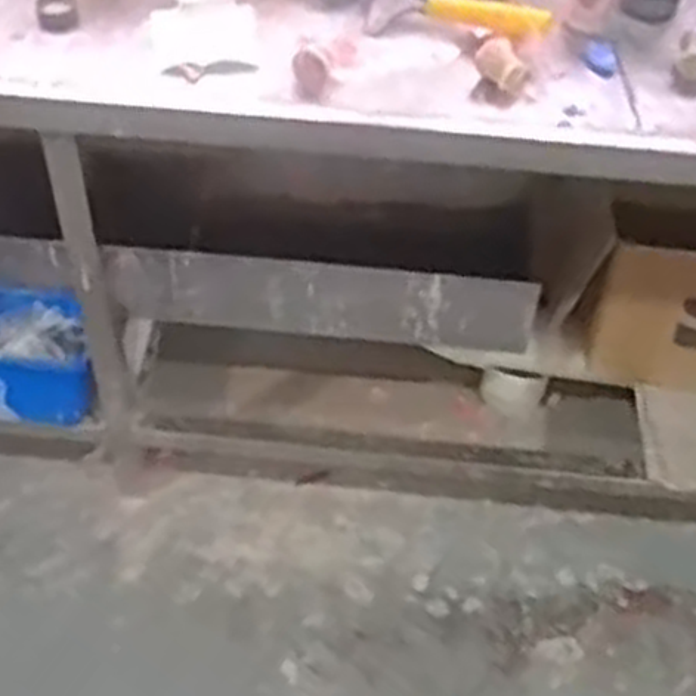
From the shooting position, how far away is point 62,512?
1.76 metres

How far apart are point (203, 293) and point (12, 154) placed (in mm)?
398

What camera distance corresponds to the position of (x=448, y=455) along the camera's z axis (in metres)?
1.81

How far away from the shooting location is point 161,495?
1.79 meters

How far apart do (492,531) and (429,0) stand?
0.79 metres

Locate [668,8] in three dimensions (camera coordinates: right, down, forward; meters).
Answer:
(0.361, -0.382, 1.355)

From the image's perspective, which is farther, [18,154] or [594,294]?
[18,154]

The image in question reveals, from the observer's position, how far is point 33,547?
173.8 cm

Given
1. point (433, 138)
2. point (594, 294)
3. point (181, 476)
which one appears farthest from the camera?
point (181, 476)

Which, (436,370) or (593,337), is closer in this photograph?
(593,337)

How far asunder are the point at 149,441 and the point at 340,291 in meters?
0.36

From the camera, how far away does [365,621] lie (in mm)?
1608

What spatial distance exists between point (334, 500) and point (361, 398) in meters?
0.18

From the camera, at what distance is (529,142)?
1242 millimetres

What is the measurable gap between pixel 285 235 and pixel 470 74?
66.0cm

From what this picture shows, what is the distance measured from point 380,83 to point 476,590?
77.1 centimetres

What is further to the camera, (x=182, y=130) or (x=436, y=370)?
(x=436, y=370)

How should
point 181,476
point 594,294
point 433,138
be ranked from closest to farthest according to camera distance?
point 433,138 < point 594,294 < point 181,476

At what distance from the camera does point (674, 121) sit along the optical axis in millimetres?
1233

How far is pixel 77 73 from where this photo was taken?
127.5 centimetres

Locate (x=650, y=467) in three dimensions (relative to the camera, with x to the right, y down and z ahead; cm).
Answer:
(43.6, 17.3, 168.0)

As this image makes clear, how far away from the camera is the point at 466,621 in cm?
163.6

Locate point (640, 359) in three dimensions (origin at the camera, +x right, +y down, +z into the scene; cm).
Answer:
(42.1, 1.8, 169.1)
